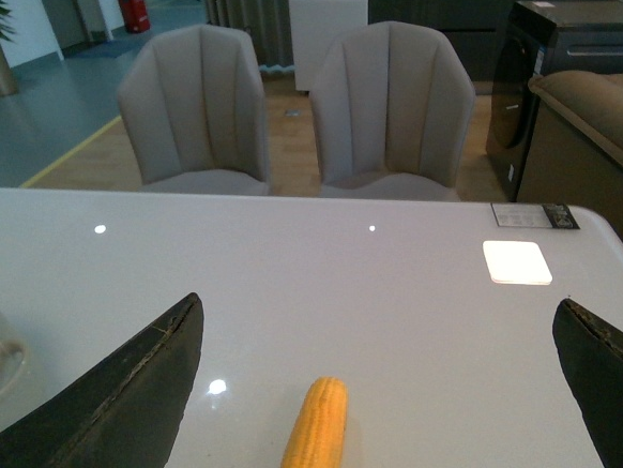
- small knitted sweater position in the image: Not visible.
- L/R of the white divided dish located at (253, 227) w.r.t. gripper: Not in view.
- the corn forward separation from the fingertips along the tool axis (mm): 154
